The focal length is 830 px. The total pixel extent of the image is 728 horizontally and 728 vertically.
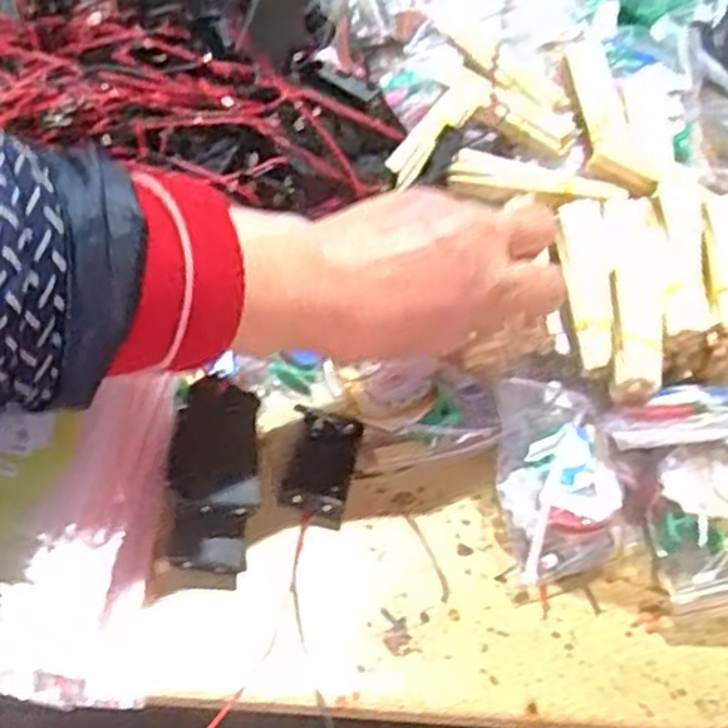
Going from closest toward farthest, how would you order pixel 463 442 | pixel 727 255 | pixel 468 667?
1. pixel 468 667
2. pixel 463 442
3. pixel 727 255

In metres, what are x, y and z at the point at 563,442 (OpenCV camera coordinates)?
(0.094, 0.042, 0.432)

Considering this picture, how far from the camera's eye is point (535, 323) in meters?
0.456

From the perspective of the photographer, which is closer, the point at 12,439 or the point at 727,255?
the point at 12,439

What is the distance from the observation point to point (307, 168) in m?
0.448

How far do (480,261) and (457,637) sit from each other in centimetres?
16.3

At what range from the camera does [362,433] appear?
44.6 centimetres

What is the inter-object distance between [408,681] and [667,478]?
166 millimetres

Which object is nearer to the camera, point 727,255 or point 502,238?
point 502,238

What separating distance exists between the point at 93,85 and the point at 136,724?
2.676 ft

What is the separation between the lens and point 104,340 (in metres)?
0.286

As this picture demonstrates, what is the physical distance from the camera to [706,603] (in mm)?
398

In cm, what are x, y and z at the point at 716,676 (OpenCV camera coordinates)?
(15.5, 14.2, 38.6)

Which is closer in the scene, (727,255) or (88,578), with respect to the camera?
(88,578)

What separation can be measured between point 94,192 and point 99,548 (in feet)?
0.421

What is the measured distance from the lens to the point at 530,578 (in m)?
0.396

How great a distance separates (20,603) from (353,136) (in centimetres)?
32.4

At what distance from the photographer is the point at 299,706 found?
0.335 m

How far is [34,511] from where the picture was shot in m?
0.298

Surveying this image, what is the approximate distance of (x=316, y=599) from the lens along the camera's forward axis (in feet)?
1.221

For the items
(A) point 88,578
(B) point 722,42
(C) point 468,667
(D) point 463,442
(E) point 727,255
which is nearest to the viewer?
(A) point 88,578

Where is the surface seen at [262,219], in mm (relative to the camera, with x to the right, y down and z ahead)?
(-43, -56, 353)

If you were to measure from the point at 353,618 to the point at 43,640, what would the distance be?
0.141 m
